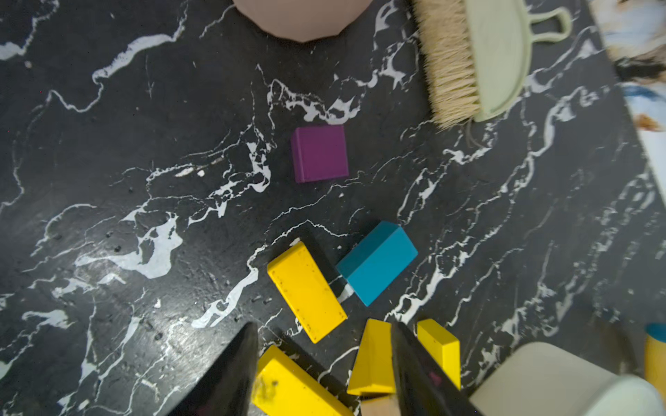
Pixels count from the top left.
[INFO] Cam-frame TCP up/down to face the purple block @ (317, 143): up
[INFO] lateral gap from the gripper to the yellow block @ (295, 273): left by 2.0 centimetres
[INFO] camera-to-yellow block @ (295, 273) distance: 15.1 centimetres
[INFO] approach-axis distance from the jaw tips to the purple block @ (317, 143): 7.2 centimetres
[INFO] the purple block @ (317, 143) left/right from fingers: left by 0.5 centimetres
